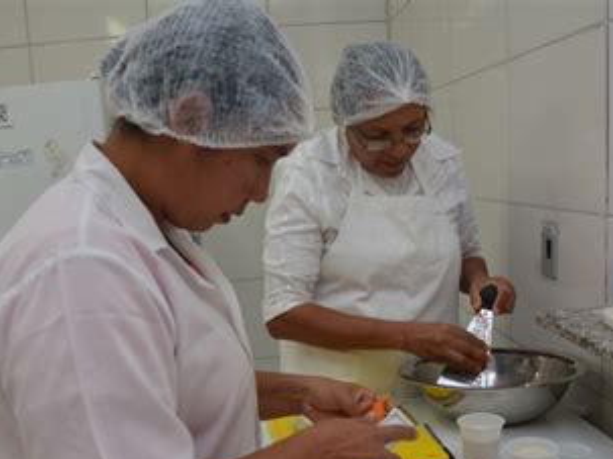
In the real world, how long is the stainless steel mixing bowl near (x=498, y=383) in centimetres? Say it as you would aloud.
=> Thirty-two centimetres.
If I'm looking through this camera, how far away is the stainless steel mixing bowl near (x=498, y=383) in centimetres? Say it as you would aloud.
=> Two hundred two centimetres.
